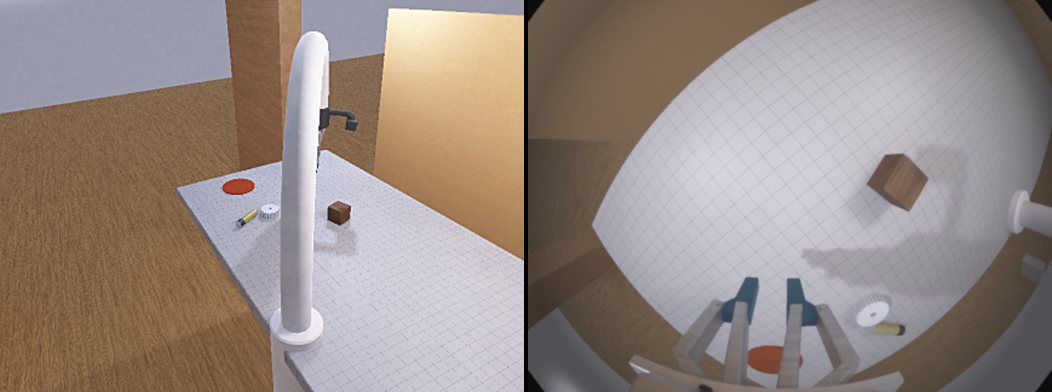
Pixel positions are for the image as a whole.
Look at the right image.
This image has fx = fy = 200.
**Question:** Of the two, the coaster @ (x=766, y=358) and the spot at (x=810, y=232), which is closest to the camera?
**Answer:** The spot at (x=810, y=232)

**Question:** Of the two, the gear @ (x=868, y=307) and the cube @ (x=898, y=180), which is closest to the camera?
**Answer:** The cube

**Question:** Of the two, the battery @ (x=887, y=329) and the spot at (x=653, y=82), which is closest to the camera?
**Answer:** The battery @ (x=887, y=329)

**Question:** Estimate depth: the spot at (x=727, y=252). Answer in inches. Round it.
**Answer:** ~8 in

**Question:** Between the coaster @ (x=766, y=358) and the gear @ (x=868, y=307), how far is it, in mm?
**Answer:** ~187 mm

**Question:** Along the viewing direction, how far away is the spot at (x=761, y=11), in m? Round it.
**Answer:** ~0.35 m

